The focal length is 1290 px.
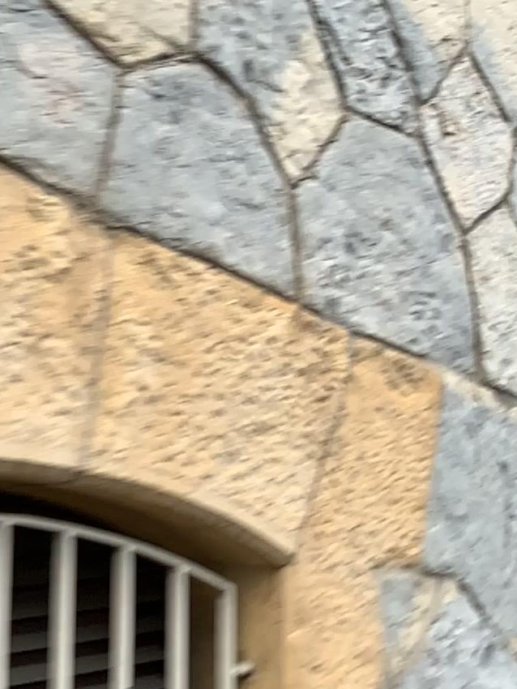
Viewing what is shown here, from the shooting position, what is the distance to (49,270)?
179 centimetres

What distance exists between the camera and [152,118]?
6.42 ft

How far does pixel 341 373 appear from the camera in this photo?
7.30ft

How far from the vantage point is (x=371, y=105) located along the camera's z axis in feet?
7.75

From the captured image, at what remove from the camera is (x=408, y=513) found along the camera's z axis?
2.35m

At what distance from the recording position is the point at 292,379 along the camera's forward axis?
6.99 ft

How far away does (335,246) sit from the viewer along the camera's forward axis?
224 centimetres

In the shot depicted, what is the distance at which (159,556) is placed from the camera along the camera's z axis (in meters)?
2.09

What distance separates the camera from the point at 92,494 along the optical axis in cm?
193
